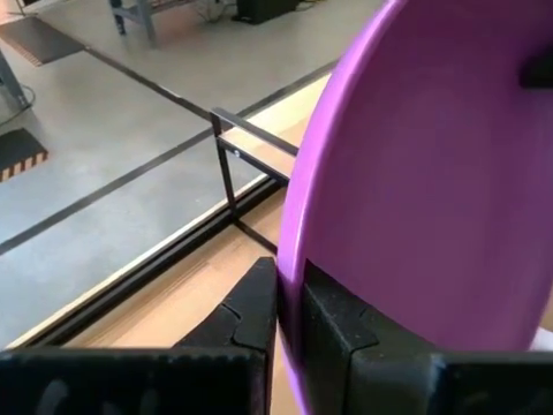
Question: how far away is the point at column 434, row 160 from the camera in this shot
Answer: Depth: 5.9 inches.

Question: Which object has the greater depth, the point at column 342, row 244 or the point at column 190, row 150?
Answer: The point at column 190, row 150, it's more distant.

Question: From the camera, how far is the point at column 128, row 271?
Answer: Somewhere near 17.3 inches.

Question: Along the viewing direction, how far away is the point at column 326, row 208?
Answer: 4.5 inches, roughly.

